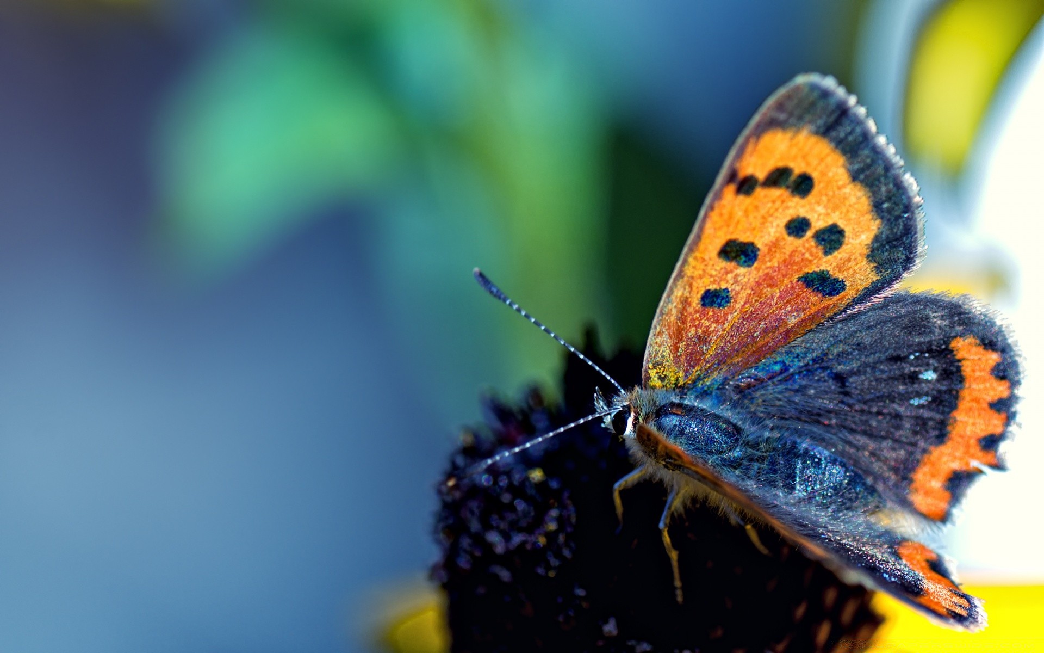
From the camera, how far is the butterfly? (in inches)
2.8 inches
From the camera, how far is the spot at x=255, y=153? (in inches)
3.6 inches
How far is the spot at x=865, y=332 away from the butterfly at x=818, y=358? (in inches)
0.1 inches
ok so the spot at x=222, y=232 and the spot at x=855, y=373, which one is further away from the camera in this shot
the spot at x=222, y=232
Please report the distance between the lens and the spot at x=865, y=332. (in inches)
2.8 inches
